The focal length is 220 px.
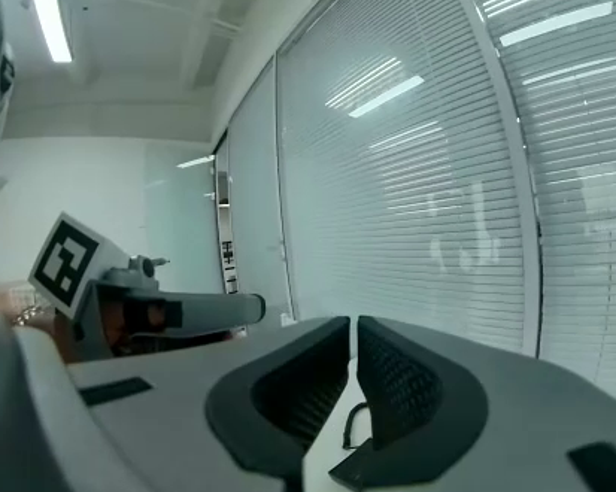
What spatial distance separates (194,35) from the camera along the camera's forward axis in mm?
1813

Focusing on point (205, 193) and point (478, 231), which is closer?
point (478, 231)

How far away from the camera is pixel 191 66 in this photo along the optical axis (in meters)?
2.326

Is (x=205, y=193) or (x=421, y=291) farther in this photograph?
(x=205, y=193)

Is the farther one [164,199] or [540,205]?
[164,199]

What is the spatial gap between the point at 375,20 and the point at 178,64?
10.168ft

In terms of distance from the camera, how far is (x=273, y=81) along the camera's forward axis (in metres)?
1.182

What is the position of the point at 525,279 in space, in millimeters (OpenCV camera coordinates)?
(438, 88, 332)

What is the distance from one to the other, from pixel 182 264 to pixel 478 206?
3.218 meters

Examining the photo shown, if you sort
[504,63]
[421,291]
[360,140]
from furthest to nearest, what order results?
[360,140] > [421,291] > [504,63]

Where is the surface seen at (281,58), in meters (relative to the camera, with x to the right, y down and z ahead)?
(-0.225, -1.134, 1.134)

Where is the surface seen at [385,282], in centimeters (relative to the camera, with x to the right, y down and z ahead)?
(24.7, 12.4, 70.5)

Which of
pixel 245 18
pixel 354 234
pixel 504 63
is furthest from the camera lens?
pixel 245 18

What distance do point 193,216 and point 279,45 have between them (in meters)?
2.411

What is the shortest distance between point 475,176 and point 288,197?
89.4 cm

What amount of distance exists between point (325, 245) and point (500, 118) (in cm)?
75.7

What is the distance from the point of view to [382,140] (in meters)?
0.630

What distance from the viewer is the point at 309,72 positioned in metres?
0.908

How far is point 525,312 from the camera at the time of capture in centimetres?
33.6

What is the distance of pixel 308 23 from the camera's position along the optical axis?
88.3 centimetres

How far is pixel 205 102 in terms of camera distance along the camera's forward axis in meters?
2.902

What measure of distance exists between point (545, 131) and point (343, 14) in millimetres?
954

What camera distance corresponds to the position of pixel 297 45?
0.978 m
